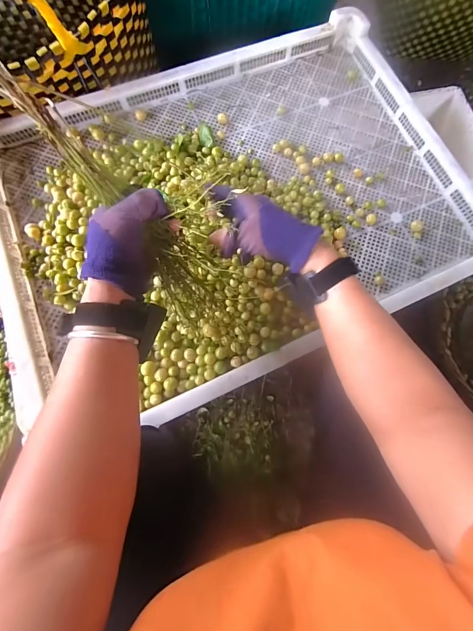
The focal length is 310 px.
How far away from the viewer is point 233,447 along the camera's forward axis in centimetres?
77.2

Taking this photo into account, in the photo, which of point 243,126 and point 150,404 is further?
point 243,126

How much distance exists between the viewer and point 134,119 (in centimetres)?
57.8

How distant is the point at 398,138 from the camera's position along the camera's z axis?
57.2 centimetres

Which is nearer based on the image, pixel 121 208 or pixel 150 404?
pixel 121 208

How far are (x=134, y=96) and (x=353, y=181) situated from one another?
44.9cm

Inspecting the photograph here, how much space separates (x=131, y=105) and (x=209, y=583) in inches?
27.74

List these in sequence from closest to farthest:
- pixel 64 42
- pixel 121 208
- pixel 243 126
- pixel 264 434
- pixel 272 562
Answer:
pixel 272 562 → pixel 121 208 → pixel 64 42 → pixel 243 126 → pixel 264 434

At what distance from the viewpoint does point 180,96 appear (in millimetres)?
583

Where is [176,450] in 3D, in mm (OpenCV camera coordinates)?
(-131, 293, 751)

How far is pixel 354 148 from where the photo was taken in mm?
570

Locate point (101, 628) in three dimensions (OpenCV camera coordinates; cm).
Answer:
(-9.2, 21.3, 25.1)

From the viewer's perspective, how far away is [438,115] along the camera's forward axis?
2.710 feet

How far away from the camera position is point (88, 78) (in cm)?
56.4

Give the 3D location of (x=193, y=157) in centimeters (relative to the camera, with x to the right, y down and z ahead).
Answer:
(-7.8, -29.7, 55.1)

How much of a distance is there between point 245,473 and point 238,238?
1.967 ft

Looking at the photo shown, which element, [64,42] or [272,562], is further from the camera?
[64,42]

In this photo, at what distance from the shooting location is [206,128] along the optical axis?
0.56 metres

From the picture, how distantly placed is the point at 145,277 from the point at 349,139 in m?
0.51

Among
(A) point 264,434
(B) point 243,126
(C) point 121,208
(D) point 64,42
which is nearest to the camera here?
(C) point 121,208

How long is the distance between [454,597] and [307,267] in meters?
0.26

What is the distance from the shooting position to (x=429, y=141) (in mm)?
537

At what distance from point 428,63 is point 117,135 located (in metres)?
1.16
